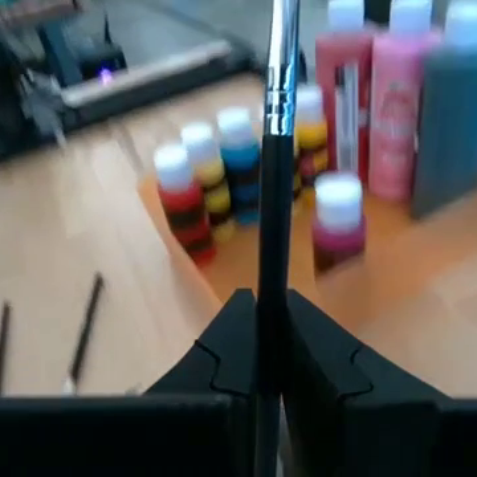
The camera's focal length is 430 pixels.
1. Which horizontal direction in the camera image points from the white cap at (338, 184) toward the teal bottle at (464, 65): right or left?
right
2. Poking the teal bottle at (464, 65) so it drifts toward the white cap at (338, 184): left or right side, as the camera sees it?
right
